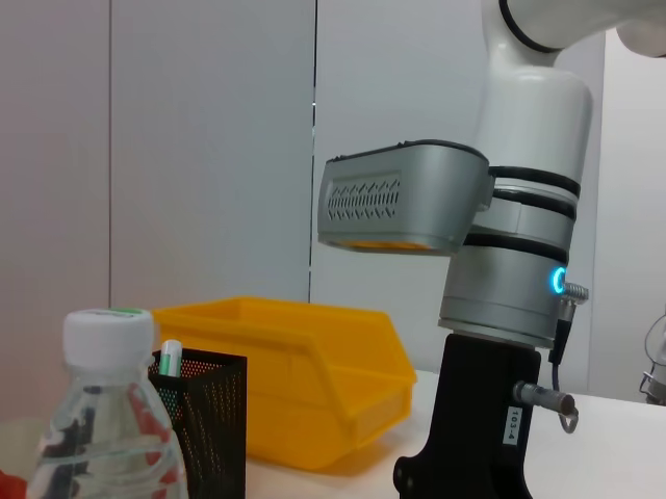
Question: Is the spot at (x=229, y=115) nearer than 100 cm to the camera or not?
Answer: Yes

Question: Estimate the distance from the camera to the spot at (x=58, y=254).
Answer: 57.4 cm

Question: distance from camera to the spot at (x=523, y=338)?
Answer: 31.5 cm

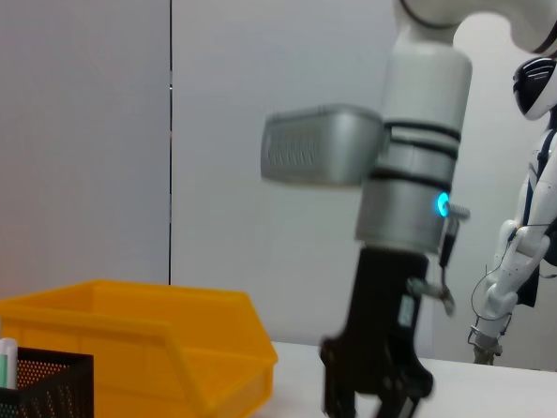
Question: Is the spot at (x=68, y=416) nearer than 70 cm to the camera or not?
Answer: Yes

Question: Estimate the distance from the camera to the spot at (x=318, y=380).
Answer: 67.5 cm

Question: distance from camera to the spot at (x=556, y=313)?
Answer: 238.5 cm

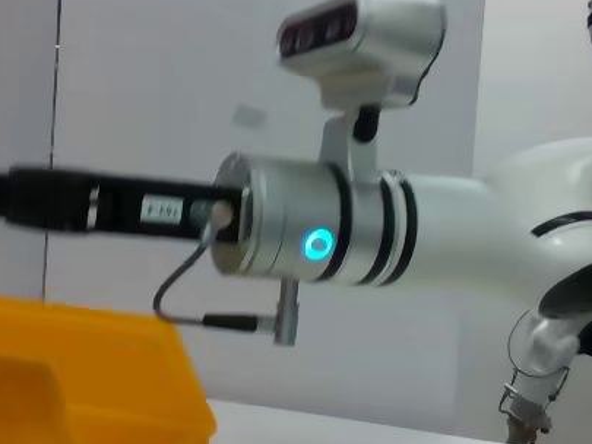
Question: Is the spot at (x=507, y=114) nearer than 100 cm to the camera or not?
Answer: No

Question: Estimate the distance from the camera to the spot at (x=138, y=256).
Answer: 85.1 cm

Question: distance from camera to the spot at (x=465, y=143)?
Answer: 79.9 cm

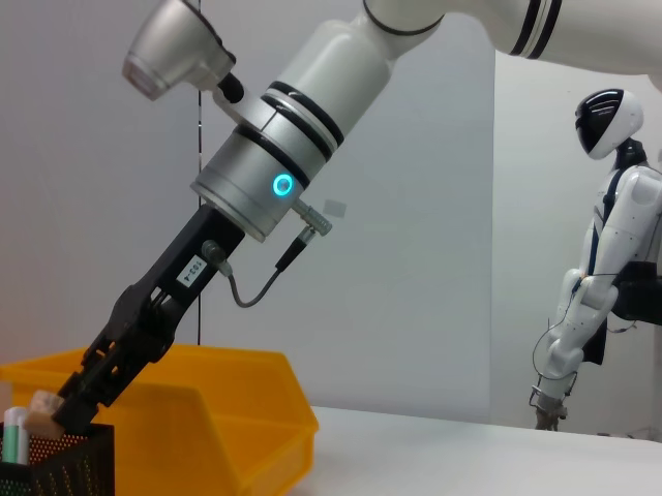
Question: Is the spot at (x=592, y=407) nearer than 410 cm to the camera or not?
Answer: Yes

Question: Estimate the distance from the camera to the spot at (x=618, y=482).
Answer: 59.6 cm

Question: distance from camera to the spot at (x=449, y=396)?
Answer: 81.1 cm

